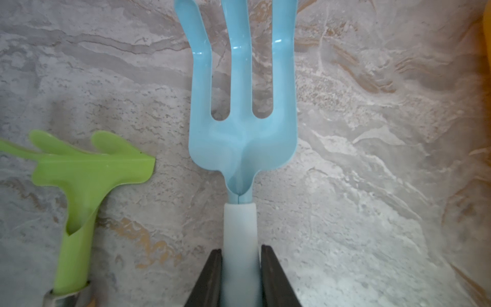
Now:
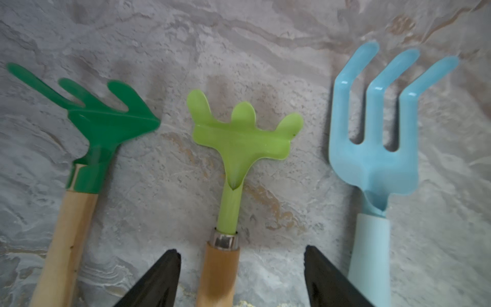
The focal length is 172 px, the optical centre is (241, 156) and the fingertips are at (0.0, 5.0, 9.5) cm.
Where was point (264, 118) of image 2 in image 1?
[123, 137]
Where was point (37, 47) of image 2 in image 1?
out of view
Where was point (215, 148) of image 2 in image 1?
[59, 186]
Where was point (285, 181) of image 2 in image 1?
[154, 205]
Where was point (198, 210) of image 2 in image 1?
[49, 265]
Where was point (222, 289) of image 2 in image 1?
out of view
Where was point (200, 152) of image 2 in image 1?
[48, 193]
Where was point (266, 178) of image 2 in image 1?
[131, 207]
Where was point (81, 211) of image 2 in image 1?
out of view
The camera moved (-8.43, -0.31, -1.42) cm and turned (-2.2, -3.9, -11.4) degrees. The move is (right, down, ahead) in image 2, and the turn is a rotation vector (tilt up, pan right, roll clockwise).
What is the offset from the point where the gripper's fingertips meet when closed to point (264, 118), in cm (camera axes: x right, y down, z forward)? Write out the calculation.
Same point in image 1: (123, 137)
Lens distortion: small
With the camera's turn undone = (123, 137) rotated by (2.2, 3.9, 11.4) degrees = (145, 110)
Disparity in x = 145 - 264 = -119 px
Pixels from centre = 145 - 241 = -96 px
Depth = (focal length * move right - pixels from centre * move ahead) / disparity = (172 * (-8.43) - (-96) * (-1.42)) / (-119) = (-1449.96 - 136.32) / (-119) = -1586.28 / (-119) = 13.3 cm
Right of the camera ≈ 1.8 cm
Down from the camera ≈ -2.8 cm
From the fingertips = (right, down, depth) - fingertips = (1.8, -2.8, 13.3) - (0.0, 5.0, 9.5) = (1.8, -7.8, 3.8) cm
Would closing now pinch that exact spot? no
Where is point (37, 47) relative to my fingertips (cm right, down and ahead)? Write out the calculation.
Same point in image 1: out of view, so can't triangulate
Depth by eye ≈ 14.1 cm
Right of the camera ≈ -16.7 cm
Down from the camera ≈ -8.5 cm
From the fingertips = (right, down, depth) - fingertips = (-16.7, -8.5, 14.1) - (0.0, 5.0, 9.5) = (-16.7, -13.5, 4.6) cm
Would closing now pinch that exact spot? no
